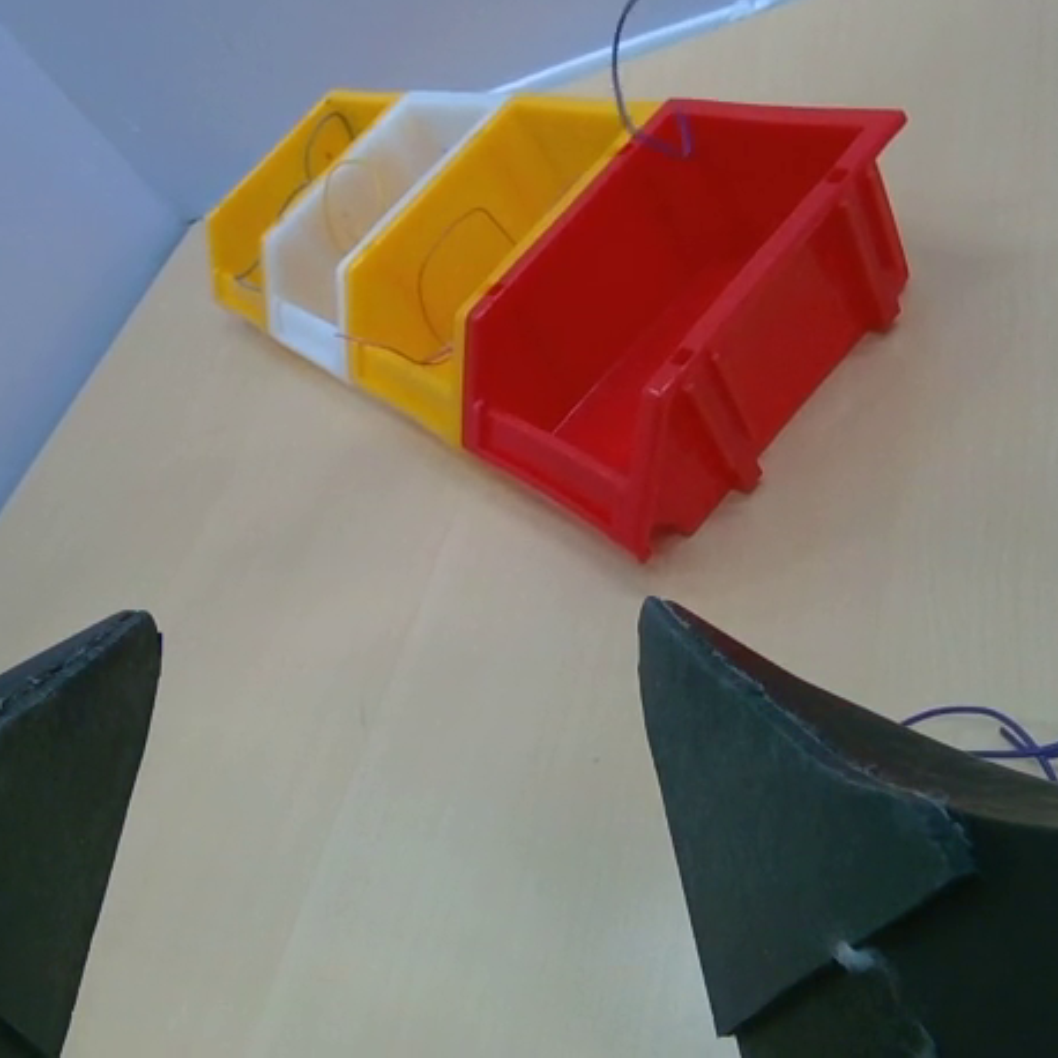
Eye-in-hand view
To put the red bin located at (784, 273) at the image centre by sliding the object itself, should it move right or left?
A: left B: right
A: left
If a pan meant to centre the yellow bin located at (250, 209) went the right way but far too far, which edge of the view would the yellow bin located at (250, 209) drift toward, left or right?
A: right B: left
A: right
